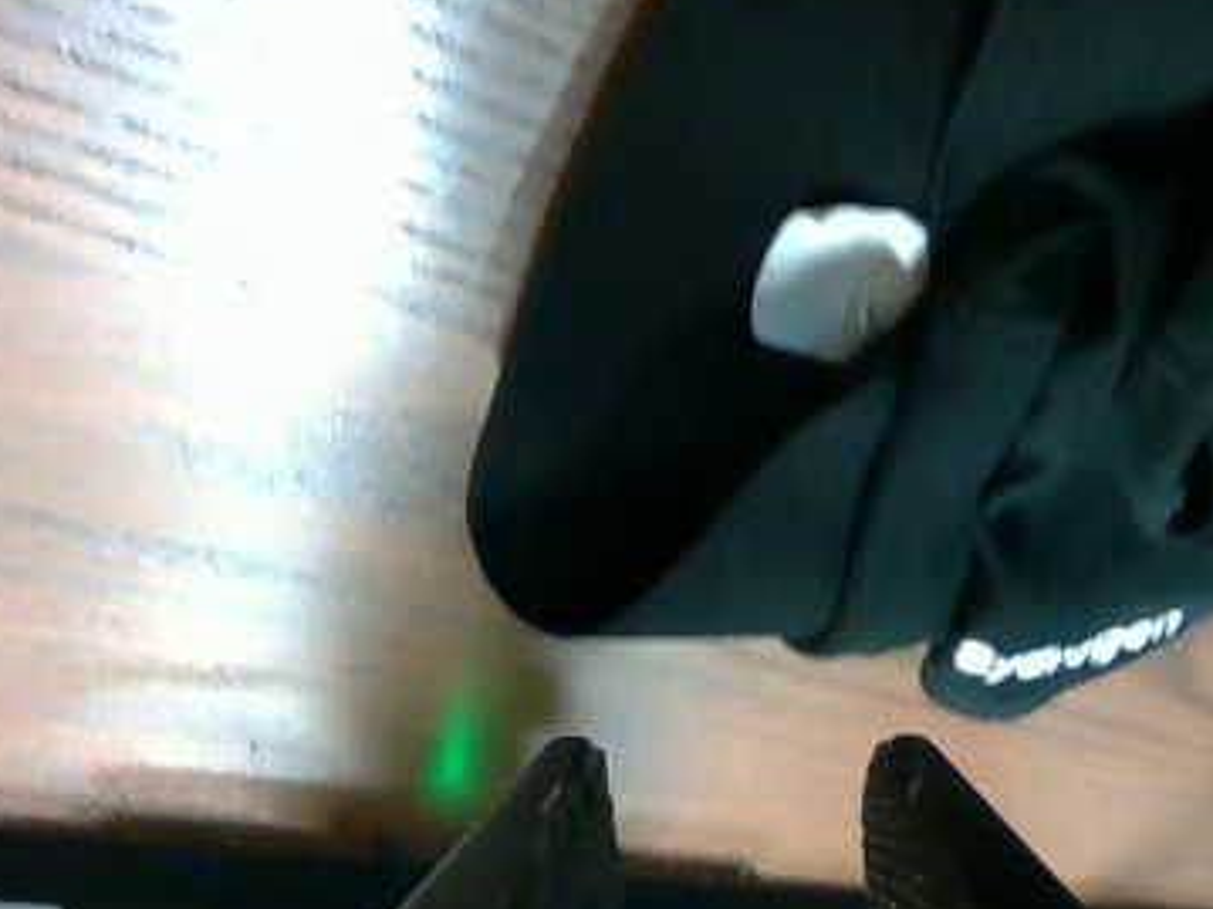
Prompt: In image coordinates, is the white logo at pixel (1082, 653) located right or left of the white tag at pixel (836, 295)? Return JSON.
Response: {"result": "right"}

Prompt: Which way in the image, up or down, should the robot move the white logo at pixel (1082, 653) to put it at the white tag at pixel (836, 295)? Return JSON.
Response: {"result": "up"}

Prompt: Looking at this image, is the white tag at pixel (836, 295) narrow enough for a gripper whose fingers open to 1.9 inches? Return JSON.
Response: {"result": true}

